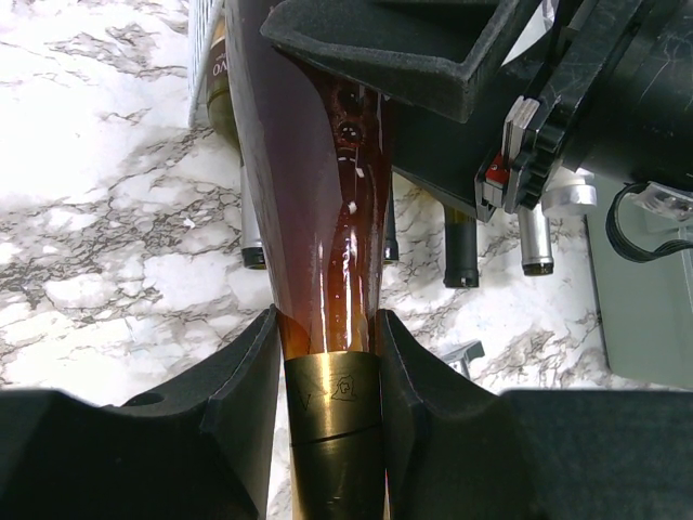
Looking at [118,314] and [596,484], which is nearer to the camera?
[596,484]

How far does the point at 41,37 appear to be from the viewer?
0.290m

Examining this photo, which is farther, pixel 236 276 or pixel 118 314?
pixel 236 276

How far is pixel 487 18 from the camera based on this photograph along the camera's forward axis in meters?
0.107

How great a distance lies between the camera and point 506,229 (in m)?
0.462

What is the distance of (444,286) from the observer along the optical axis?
41.3 cm

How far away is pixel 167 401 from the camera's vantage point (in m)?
0.071

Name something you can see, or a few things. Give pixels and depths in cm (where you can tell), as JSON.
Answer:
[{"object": "gold foil", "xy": [334, 374], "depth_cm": 11.9}, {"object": "glass", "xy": [326, 217]}]

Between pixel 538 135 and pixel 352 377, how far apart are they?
0.087 metres

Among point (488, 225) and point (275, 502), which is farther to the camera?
point (488, 225)

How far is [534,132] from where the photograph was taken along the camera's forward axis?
0.384 feet

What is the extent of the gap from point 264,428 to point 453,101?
3.85 inches

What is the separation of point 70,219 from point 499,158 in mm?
275

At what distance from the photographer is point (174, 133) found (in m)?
0.321

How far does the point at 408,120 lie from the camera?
20.1 centimetres

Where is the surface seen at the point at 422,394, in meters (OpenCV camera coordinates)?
(0.013, 0.023, 0.076)

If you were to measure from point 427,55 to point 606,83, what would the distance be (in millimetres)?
55

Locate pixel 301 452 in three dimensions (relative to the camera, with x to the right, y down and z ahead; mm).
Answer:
(-14, 53, 120)
